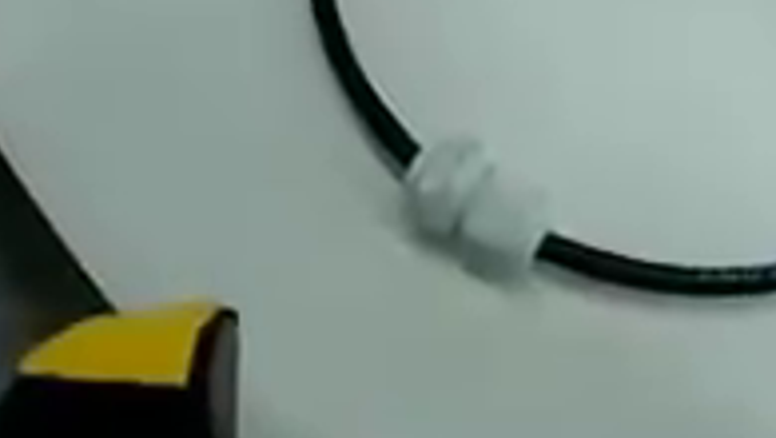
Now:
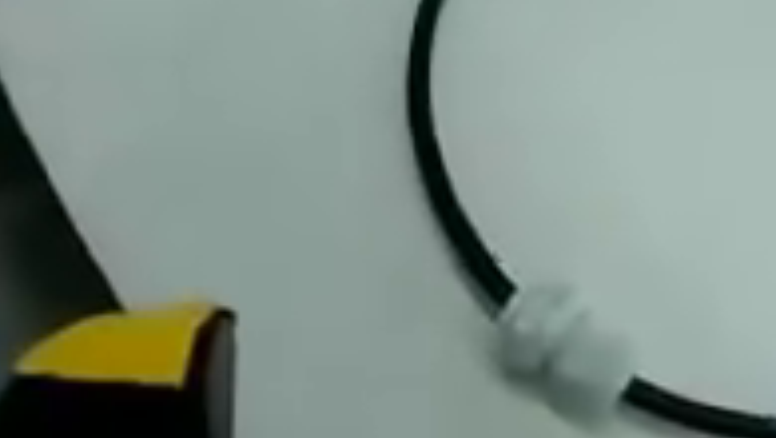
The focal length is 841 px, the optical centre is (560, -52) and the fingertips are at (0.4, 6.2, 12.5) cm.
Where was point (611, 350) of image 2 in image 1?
[522, 205]
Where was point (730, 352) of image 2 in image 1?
[649, 205]
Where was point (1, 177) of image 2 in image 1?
out of view
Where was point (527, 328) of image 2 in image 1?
[433, 187]
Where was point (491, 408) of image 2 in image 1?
[405, 275]
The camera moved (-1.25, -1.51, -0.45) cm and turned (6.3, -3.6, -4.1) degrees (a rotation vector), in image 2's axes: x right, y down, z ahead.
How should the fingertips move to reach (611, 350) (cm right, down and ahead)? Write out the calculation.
In image 1: (522, 205)
Lens distortion: too large to triangulate
Depth by eye ≈ 17.8 cm
Right of the camera ≈ 1.2 cm
Down from the camera ≈ 9.3 cm
From the fingertips = (right, down, depth) − fingertips = (1.2, 9.3, 17.8) − (0.4, 6.2, 12.5) = (0.8, 3.1, 5.3) cm
If I closed now, would that point be between the fingertips? no
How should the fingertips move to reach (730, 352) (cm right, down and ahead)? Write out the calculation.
In image 1: (649, 205)
Lens distortion: too large to triangulate
Depth by eye ≈ 17.8 cm
Right of the camera ≈ 4.0 cm
Down from the camera ≈ 9.5 cm
From the fingertips = (right, down, depth) − fingertips = (4.0, 9.5, 17.8) − (0.4, 6.2, 12.5) = (3.6, 3.3, 5.3) cm
If I closed now, would that point be between the fingertips? no
